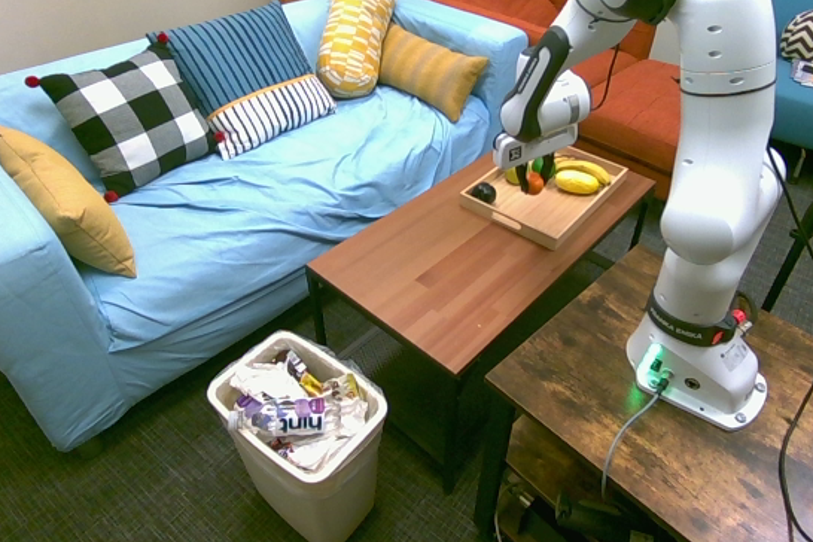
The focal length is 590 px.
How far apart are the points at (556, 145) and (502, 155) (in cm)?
13.6
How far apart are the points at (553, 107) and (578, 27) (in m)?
0.182
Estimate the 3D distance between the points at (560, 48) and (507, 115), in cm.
19.0
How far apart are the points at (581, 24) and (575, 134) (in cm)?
41.1
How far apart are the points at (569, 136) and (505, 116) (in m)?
0.253
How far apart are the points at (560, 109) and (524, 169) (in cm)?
24.7
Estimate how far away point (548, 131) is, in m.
1.102
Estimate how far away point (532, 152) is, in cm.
128.6
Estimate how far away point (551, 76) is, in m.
0.989
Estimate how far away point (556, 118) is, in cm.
109.0
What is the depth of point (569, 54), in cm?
95.1
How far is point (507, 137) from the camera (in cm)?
124.7
